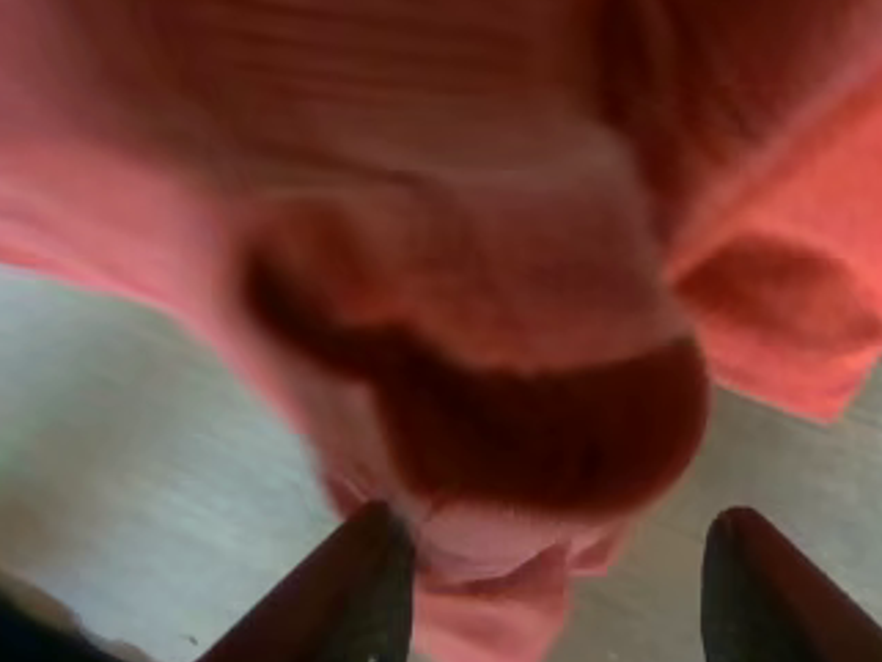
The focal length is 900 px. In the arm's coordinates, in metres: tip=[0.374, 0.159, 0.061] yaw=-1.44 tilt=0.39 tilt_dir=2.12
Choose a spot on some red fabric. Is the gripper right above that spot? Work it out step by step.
Red fabric: pixel (394, 61)
Spot straight below the gripper: (659, 316)
Gap right in the picture ≈ -0.040 m
Gap up in the picture ≈ 0.033 m
Picture right, in the arm's axes = (cos(yaw), sin(yaw)) = (cos(-1.44), sin(-1.44)) = (0.130, -0.991)
Picture up, in the arm's axes = (-sin(yaw), cos(yaw)) = (0.991, 0.130)
Move = gap right × picture right + gap up × picture up = -0.040 × (0.130, -0.991) + 0.033 × (0.991, 0.130) = (0.028, 0.044) m
New position = tip + move = (0.374, 0.159) + (0.028, 0.044) = (0.402, 0.203) m
Length of the move = √(0.028² + 0.044²) = 0.052 m
Lined up (within 0.02 m)? 0.052 ≥ 0.02, so no
